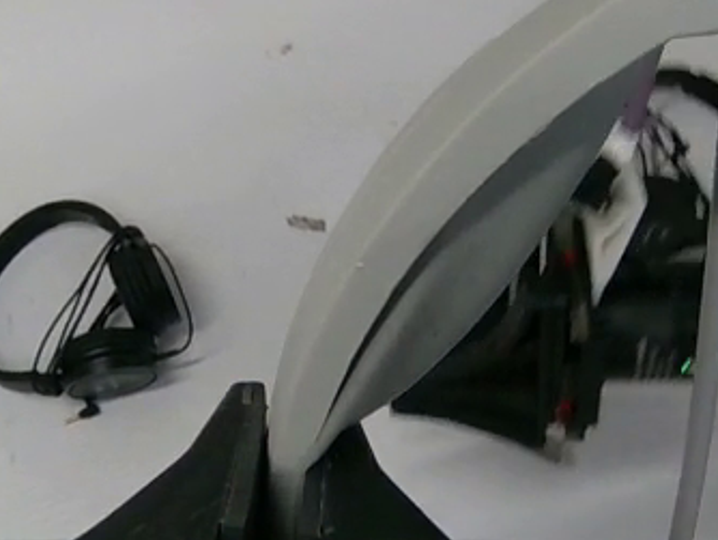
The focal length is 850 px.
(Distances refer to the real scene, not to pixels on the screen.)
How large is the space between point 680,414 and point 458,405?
0.258 metres

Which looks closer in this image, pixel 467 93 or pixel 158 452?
pixel 467 93

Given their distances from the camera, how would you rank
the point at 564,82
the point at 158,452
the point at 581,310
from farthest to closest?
1. the point at 158,452
2. the point at 581,310
3. the point at 564,82

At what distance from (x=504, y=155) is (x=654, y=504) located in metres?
0.552

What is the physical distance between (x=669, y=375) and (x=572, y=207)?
9.9cm

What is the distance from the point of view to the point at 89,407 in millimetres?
601

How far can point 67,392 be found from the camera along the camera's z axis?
0.568 meters

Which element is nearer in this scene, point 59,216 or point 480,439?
point 480,439

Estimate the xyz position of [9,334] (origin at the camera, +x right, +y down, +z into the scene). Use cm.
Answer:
(-26.3, 4.9, 62.5)

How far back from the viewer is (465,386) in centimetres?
41.2

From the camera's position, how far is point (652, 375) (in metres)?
0.389

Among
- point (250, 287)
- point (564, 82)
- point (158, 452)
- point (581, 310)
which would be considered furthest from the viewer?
point (250, 287)

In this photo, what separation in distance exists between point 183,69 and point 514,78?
67.3 centimetres

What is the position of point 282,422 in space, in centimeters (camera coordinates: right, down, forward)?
(-1.0, 1.9, 10.4)

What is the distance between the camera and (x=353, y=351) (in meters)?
0.101

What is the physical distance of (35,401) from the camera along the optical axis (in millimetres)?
606

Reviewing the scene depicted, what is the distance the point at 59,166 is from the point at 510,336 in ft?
1.481

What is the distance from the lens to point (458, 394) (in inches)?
16.41

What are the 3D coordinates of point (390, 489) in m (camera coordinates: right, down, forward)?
(0.004, 0.025, 0.095)

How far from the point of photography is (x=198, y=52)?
730 millimetres

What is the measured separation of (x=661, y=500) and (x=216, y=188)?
0.405m

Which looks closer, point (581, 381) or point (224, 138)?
point (581, 381)

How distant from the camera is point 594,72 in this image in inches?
3.47
